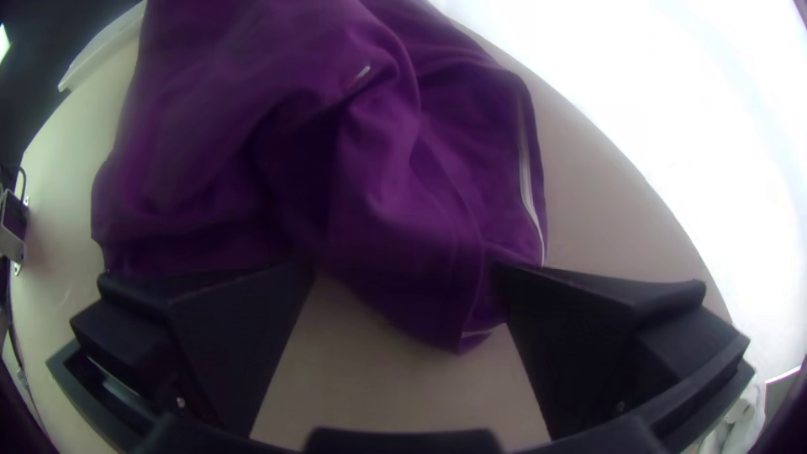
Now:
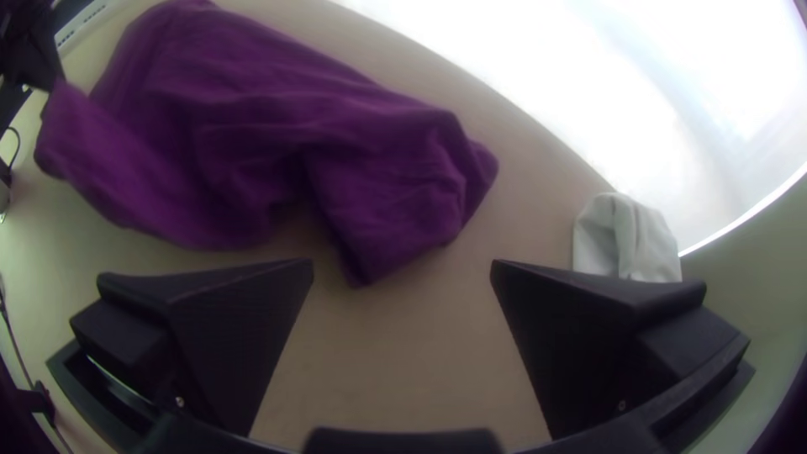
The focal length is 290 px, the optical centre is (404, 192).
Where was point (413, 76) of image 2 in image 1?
[646, 246]
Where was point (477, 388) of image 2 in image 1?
out of view
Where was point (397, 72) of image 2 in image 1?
[632, 240]
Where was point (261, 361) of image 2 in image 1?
on the gripper
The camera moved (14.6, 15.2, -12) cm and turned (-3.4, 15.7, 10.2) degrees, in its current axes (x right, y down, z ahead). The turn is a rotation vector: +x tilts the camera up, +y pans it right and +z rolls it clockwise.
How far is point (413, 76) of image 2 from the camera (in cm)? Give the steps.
Match in image 1: (646, 246)
Lens distortion: too large to triangulate
Depth ≈ 35.4 cm
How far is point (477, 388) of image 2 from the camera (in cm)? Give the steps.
Match in image 1: out of view, so can't triangulate
Depth ≈ 19.8 cm
